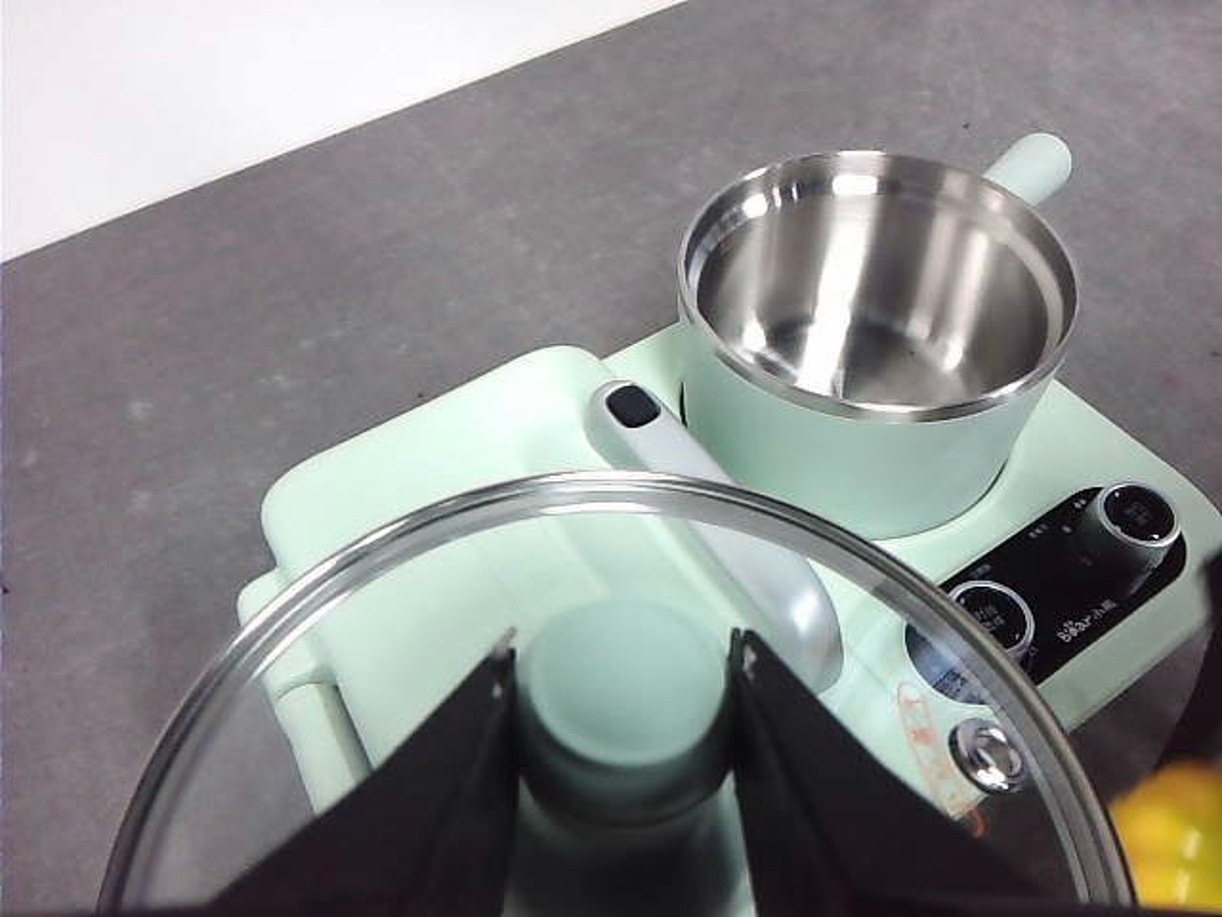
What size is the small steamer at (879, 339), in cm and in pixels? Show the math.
True size ≈ 14.4 cm
Endpoints: (686, 351), (1071, 329)
Apparent size = √((1071 - 686)² + (351 - 329)²) = 386 px
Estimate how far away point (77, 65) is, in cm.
54.8
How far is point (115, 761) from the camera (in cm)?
38.8
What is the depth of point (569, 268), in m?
0.574
